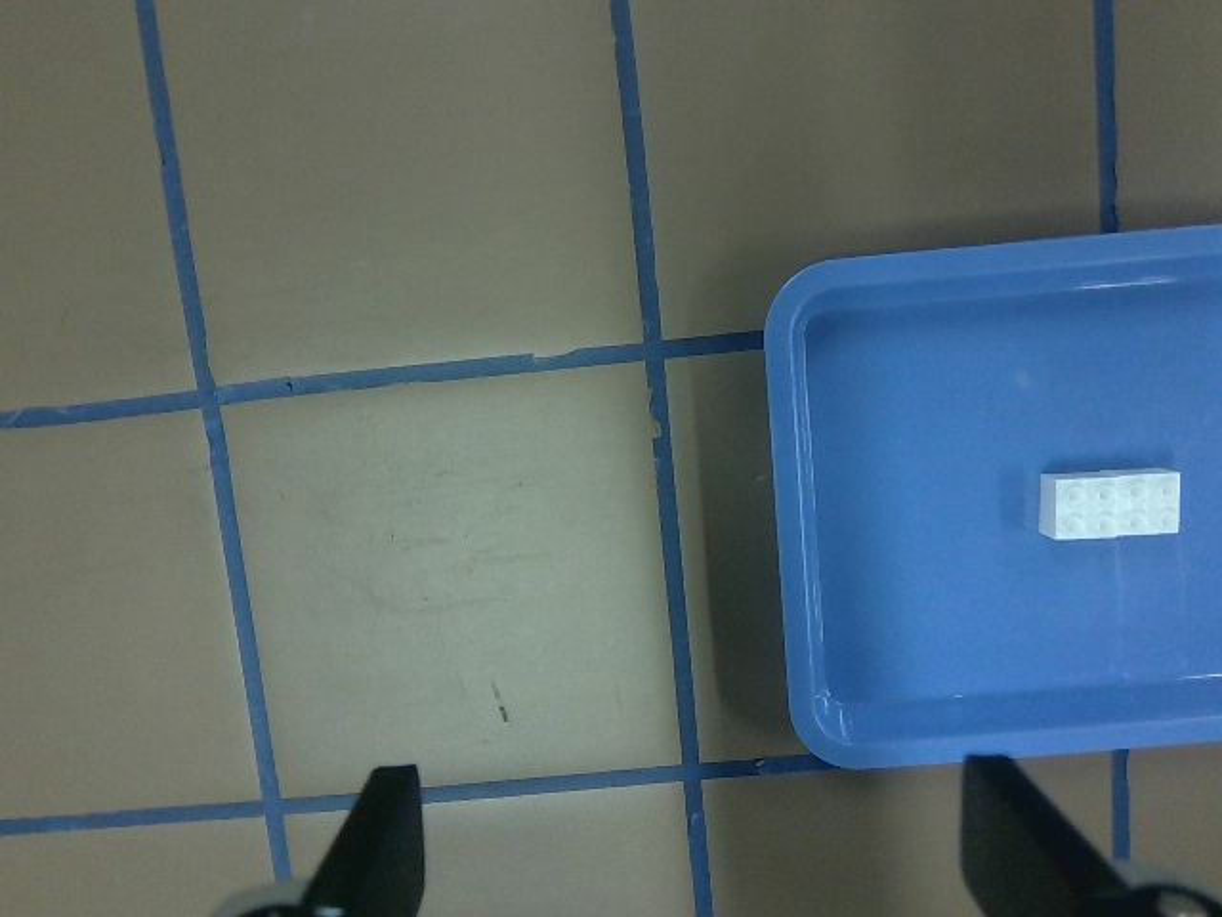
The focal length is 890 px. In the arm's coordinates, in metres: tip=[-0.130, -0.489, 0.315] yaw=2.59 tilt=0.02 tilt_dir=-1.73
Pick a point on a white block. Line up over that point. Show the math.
White block: pixel (1089, 505)
Going straight down, the gripper lands at: (649, 513)
Gap right in the image ≈ 0.228 m
Gap up in the image ≈ 0.002 m
Image right, in the arm's axes = (cos(yaw), sin(yaw)) = (cos(2.59), sin(2.59)) = (-0.852, 0.524)
Image up, in the arm's axes = (-sin(yaw), cos(yaw)) = (-0.524, -0.852)
Move = gap right * image right + gap up * image up = 0.228 * (-0.852, 0.524) + 0.002 * (-0.524, -0.852) = (-0.195, 0.118) m
New position = tip + move = (-0.130, -0.489) + (-0.195, 0.118) = (-0.325, -0.371) m
Distance to move = sqrt((-0.195)^2 + 0.118^2) = 0.228 m
Lined up before moving (within 0.02 m)? 0.228 >= 0.02, so no
